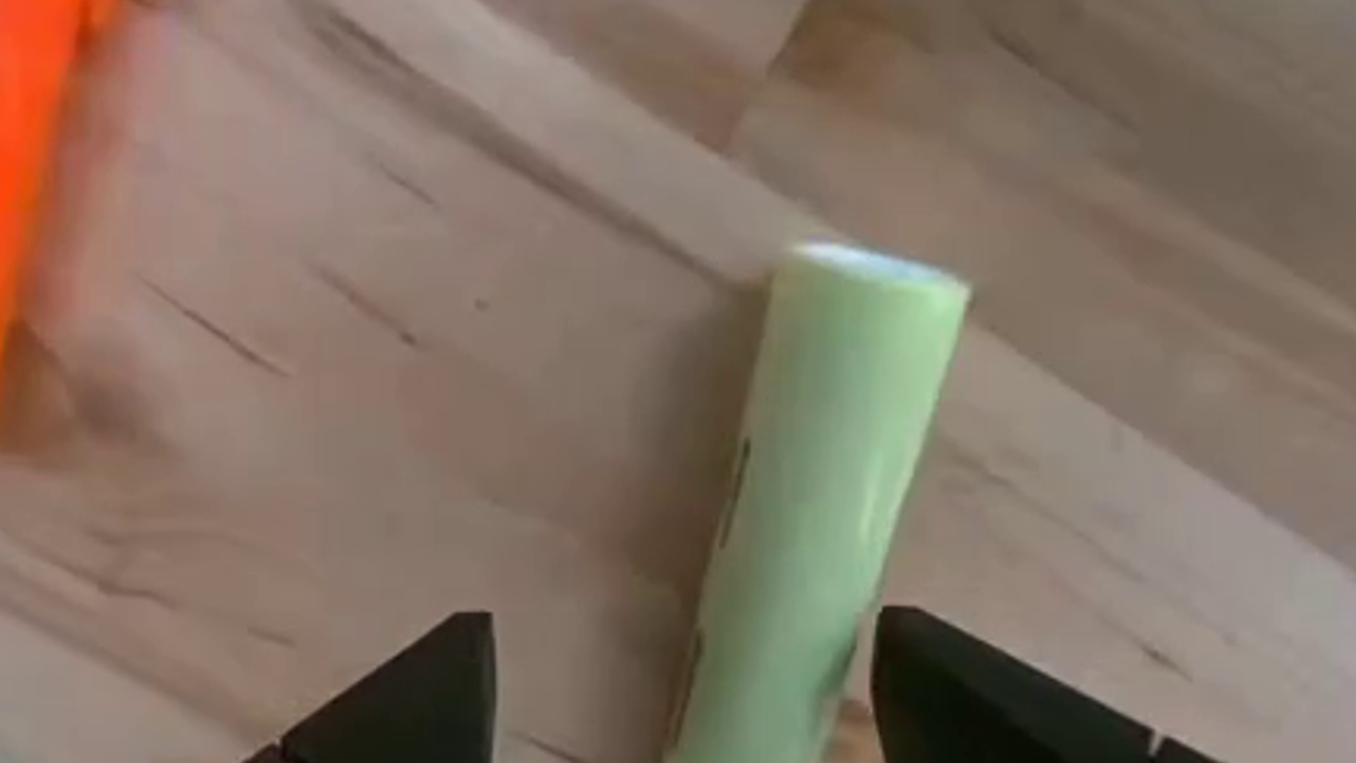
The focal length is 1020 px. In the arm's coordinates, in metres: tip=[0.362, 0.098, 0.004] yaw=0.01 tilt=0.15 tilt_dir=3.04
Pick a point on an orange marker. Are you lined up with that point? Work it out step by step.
Orange marker: at (1, 146)
Where the gripper would land: (698, 626)
Gap right in the image ≈ -0.073 m
Gap up in the image ≈ 0.051 m
Image right, in the arm's axes = (cos(yaw), sin(yaw)) = (cos(0.01), sin(0.01)) = (1.000, 0.010)
Image up, in the arm's axes = (-sin(yaw), cos(yaw)) = (-0.010, 1.000)
Move = gap right · image right + gap up · image up = -0.073 · (1.000, 0.010) + 0.051 · (-0.010, 1.000) = (-0.074, 0.050) m
Goal = tip + move = (0.362, 0.098) + (-0.074, 0.050) = (0.288, 0.148) m
Length of the move = √((-0.074)² + 0.050²) = 0.089 m
Lined up (within 0.02 m)? 0.089 ≥ 0.02, so no
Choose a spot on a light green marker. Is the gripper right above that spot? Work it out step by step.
Light green marker: at (789, 585)
Where the gripper would land: (698, 626)
Gap right in the image ≈ 0.009 m
Gap up in the image ≈ 0.007 m
Image right, in the arm's axes = (cos(yaw), sin(yaw)) = (cos(0.01), sin(0.01)) = (1.000, 0.010)
Image up, in the arm's axes = (-sin(yaw), cos(yaw)) = (-0.010, 1.000)
Move = gap right · image right + gap up · image up = 0.009 · (1.000, 0.010) + 0.007 · (-0.010, 1.000) = (0.009, 0.007) m
Goal = tip + move = (0.362, 0.098) + (0.009, 0.007) = (0.371, 0.105) m
Length of the move = √(0.009² + 0.007²) = 0.011 m
Lined up (within 0.02 m)? 0.011 < 0.02, so yes
